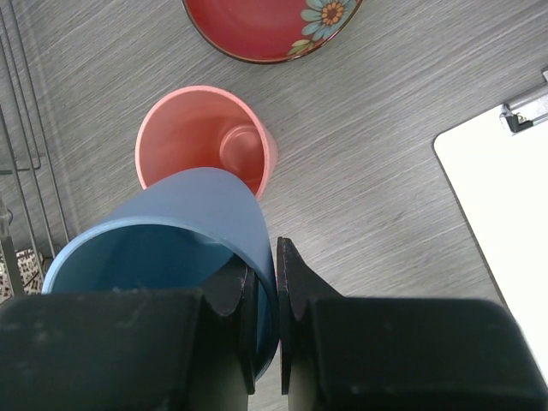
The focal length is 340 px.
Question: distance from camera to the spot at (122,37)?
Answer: about 328 millimetres

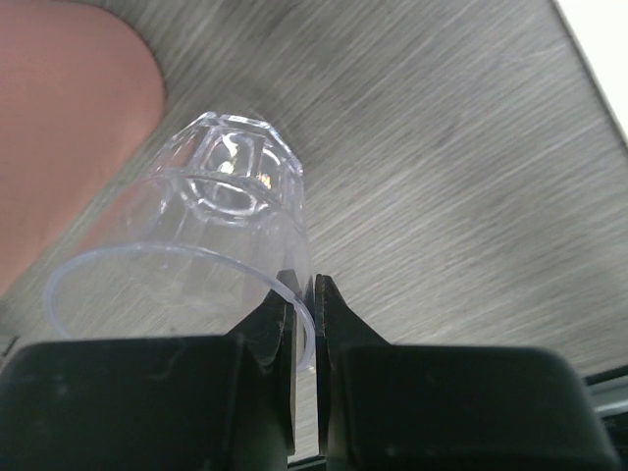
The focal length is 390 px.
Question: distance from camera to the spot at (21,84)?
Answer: about 99 millimetres

